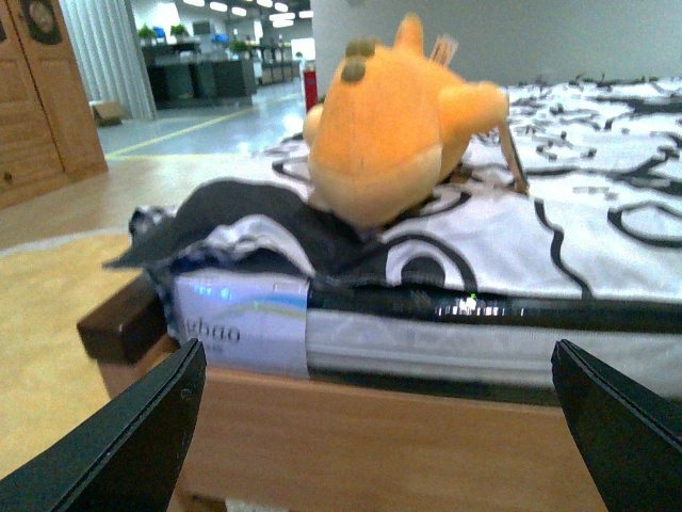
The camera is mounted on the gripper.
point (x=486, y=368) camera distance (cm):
30.3
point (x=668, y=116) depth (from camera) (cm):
70.3
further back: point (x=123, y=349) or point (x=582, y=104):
point (x=582, y=104)
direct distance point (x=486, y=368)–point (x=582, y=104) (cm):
83.7
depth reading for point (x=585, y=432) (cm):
9.0
